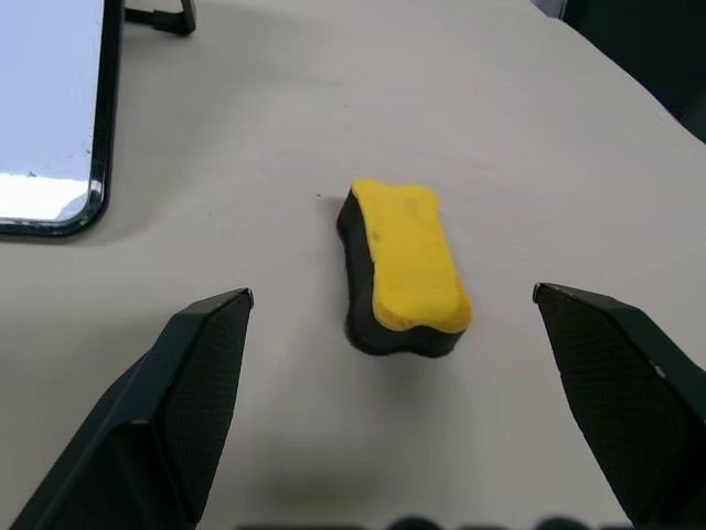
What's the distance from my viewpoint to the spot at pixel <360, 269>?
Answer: ~14.6 centimetres
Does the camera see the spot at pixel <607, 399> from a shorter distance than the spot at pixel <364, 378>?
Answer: yes
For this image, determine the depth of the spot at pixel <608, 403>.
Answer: ~7.6 centimetres
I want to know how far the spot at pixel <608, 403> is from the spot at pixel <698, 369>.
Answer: ~1.6 centimetres
